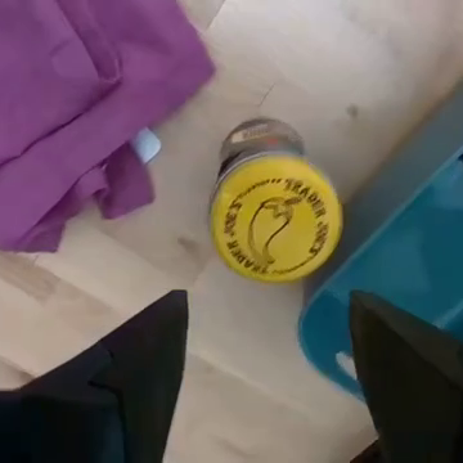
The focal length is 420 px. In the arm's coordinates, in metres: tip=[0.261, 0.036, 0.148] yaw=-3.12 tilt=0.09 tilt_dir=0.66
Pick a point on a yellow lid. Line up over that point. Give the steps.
Yellow lid: pixel (274, 215)
Spot straight below the gripper: (268, 233)
Offset right in the picture: about 0.001 m
Offset up in the picture: about 0.007 m
Picture right, in the arm's axes = (cos(yaw), sin(yaw)) = (cos(-3.12), sin(-3.12)) = (-1.000, -0.022)
Picture up, in the arm's axes = (-sin(yaw), cos(yaw)) = (0.022, -1.000)
Move = offset right * picture right + offset up * picture up = 0.001 * (-1.000, -0.022) + 0.007 * (0.022, -1.000) = (-0.001, -0.007) m
New position = tip + move = (0.261, 0.036) + (-0.001, -0.007) = (0.260, 0.029) m
Length of the move = sqrt((-0.001)^2 + (-0.007)^2) = 0.007 m
Lined up already (within 0.02 m)? 0.007 < 0.02, so yes
